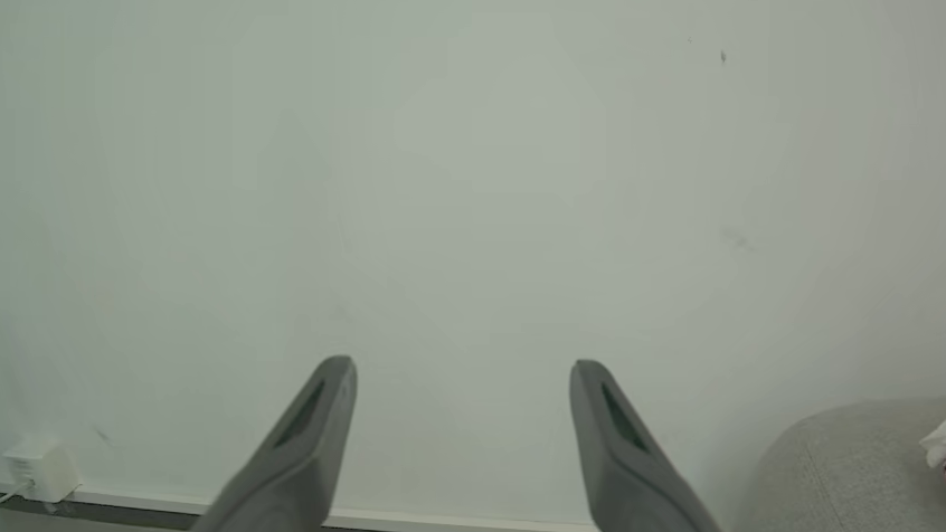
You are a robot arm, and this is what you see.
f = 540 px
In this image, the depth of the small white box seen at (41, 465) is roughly 33.7 in.
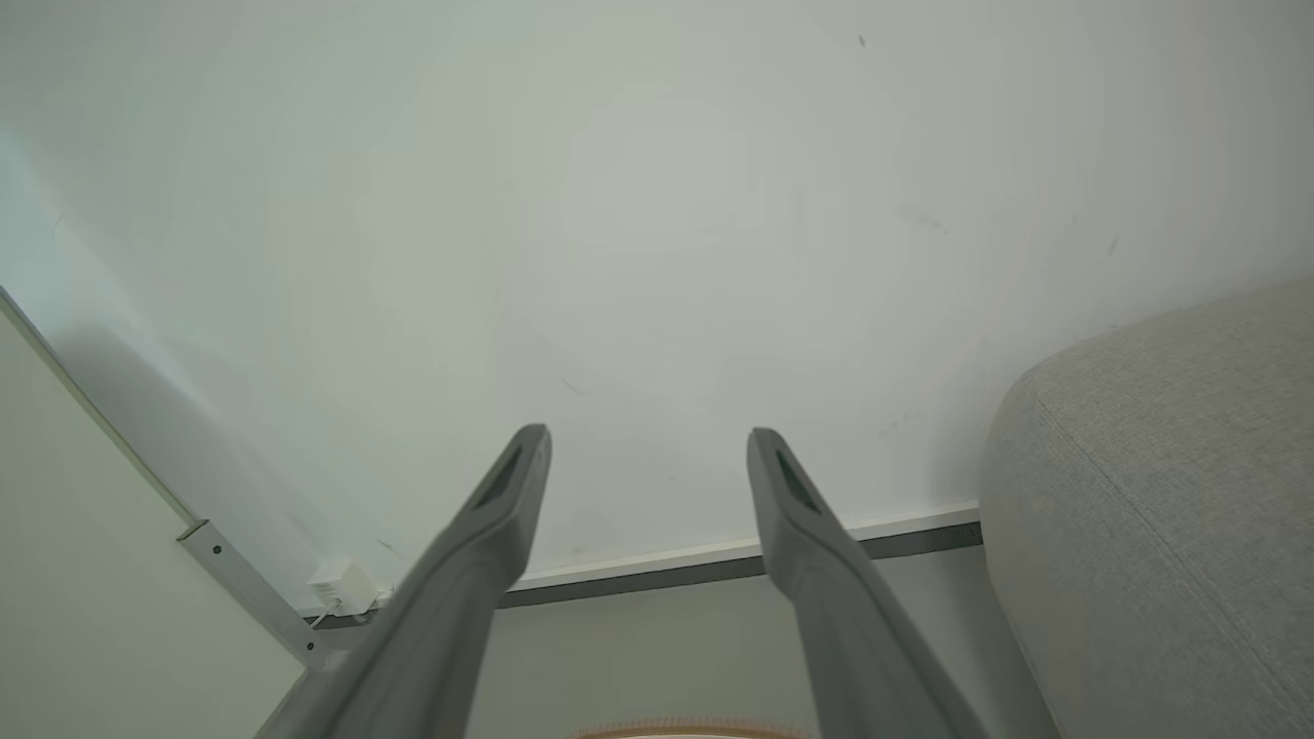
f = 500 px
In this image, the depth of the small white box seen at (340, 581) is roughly 34.9 in.
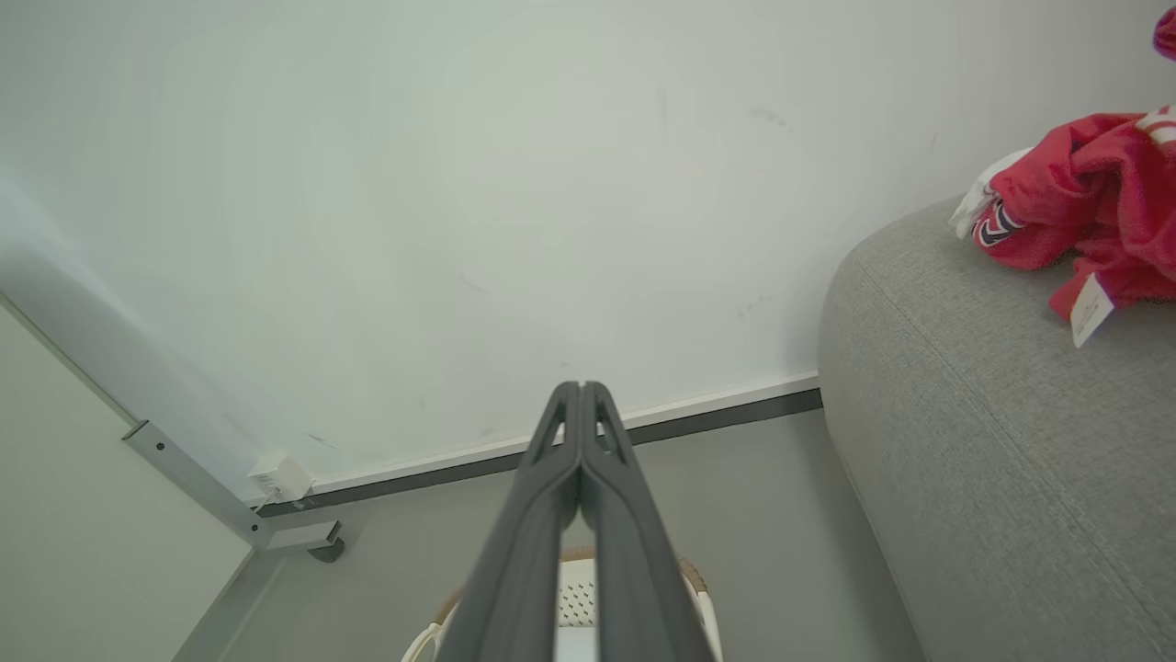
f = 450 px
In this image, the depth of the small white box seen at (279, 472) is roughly 35.3 in.
